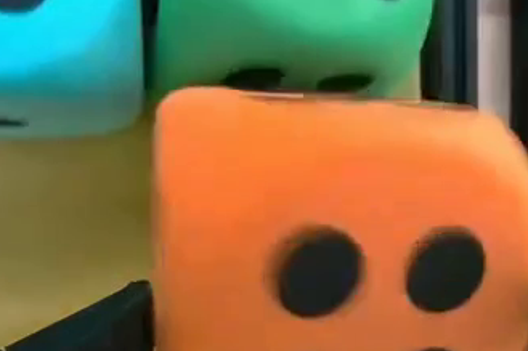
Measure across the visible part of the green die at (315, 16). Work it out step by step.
Real size ≈ 7.5 cm
Endpoints: (158, 16), (429, 16)
Size in pixels = 429 − 158 = 271 px
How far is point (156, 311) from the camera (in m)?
0.096
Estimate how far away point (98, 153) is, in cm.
19.8
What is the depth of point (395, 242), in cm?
9.7
